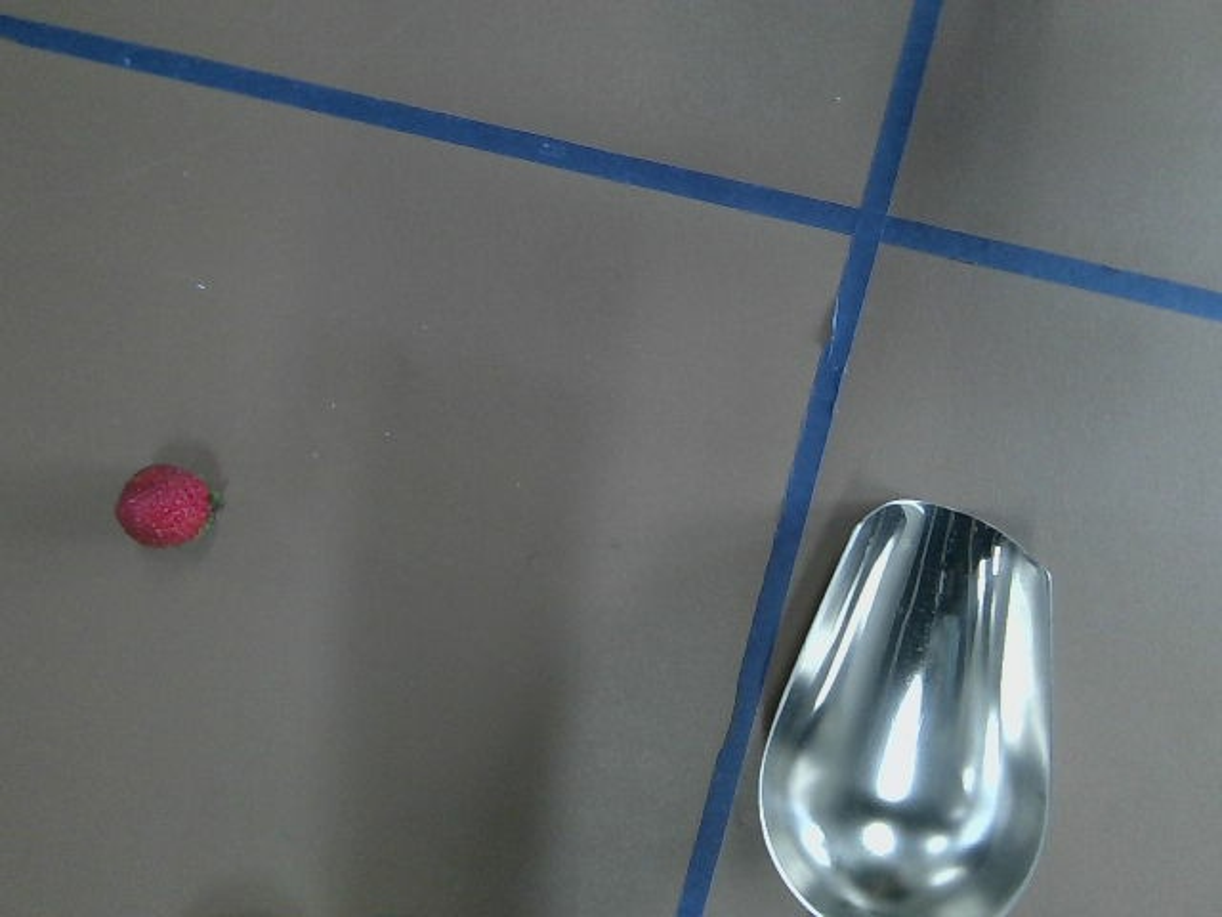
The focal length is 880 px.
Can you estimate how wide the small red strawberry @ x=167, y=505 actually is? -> 3.1 centimetres, roughly.
